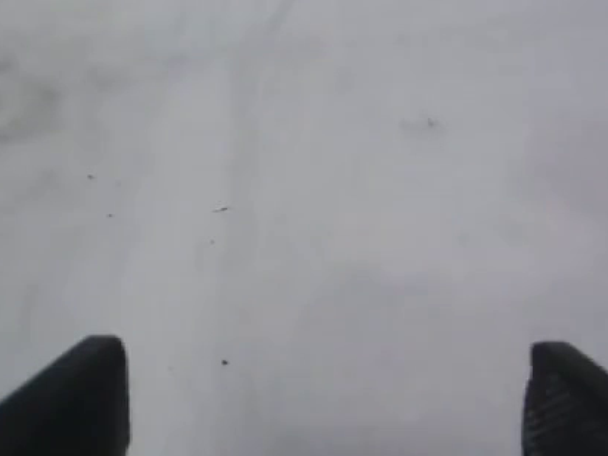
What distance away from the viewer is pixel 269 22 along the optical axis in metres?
0.26

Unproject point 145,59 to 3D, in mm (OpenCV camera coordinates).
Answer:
(-58, -62, 265)

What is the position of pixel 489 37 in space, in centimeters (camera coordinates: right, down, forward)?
(6.3, -6.5, 24.1)

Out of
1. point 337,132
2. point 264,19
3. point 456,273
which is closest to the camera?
point 456,273

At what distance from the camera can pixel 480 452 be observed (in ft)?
0.57

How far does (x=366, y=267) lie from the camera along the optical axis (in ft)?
0.67

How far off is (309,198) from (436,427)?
78 millimetres

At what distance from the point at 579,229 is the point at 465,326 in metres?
0.04

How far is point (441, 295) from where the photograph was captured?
195mm

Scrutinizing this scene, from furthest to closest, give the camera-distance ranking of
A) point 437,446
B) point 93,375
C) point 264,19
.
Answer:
1. point 264,19
2. point 437,446
3. point 93,375

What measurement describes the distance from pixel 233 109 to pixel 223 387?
97 millimetres

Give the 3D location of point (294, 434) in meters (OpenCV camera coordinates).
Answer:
(-0.002, 0.051, 0.183)

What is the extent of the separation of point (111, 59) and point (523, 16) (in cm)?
14.9

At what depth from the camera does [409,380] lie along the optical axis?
0.18 m

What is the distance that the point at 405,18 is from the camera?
0.25 metres

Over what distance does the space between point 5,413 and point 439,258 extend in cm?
13.3

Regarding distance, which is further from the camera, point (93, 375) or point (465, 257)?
point (465, 257)

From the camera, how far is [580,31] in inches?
9.27

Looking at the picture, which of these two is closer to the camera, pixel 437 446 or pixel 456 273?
pixel 437 446

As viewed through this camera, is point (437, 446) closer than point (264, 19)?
Yes

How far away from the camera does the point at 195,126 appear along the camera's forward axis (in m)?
0.24

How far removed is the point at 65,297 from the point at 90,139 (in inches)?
2.35

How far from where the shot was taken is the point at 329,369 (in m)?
0.19
